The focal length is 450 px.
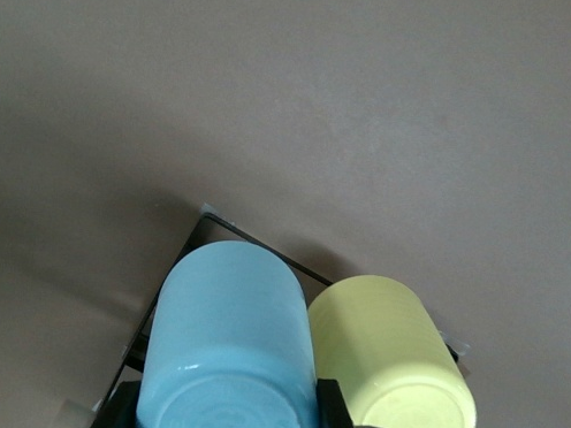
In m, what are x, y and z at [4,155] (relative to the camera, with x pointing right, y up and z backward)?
(-0.195, 0.040, -0.297)

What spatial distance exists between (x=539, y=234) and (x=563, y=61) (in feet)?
0.408

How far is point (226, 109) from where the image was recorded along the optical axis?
308 mm

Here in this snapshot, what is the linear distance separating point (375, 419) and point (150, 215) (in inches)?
8.03

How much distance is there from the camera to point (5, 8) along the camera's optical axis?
0.282m

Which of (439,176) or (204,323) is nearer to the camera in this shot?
(204,323)

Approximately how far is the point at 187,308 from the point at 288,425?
5.2cm

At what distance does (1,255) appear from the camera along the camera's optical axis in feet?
1.015

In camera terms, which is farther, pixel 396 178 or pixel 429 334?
pixel 396 178

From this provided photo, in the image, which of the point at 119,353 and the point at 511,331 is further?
the point at 511,331

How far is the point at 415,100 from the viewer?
321 mm

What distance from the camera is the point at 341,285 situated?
0.256 meters

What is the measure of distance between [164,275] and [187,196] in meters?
0.062

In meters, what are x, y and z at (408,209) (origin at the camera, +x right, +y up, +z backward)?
(0.090, 0.003, -0.335)

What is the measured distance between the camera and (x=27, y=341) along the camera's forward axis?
322 mm

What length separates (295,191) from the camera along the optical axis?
324 mm

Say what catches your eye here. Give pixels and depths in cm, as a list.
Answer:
- yellow cup (393, 365): 19.6 cm
- light blue cup (226, 388): 12.8 cm

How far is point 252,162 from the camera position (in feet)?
1.040
